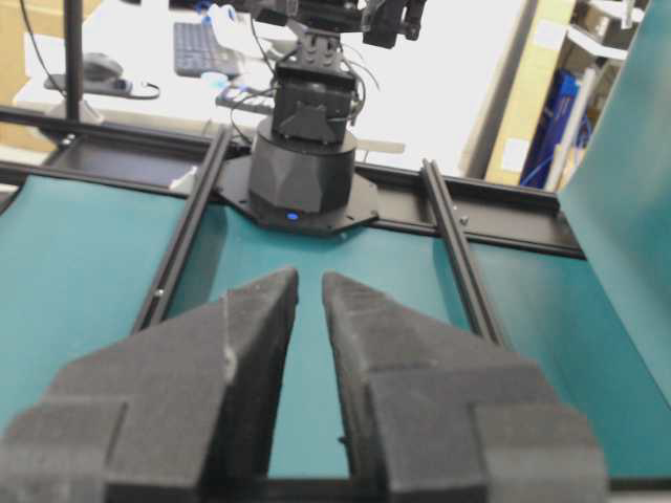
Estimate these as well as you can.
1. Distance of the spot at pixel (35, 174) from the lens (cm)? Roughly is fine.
78
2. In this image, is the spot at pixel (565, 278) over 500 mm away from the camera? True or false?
true
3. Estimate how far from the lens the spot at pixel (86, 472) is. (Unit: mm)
67
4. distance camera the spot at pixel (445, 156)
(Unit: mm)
2315
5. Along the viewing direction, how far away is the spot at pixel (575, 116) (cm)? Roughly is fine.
222
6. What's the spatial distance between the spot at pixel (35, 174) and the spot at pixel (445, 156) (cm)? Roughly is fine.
172
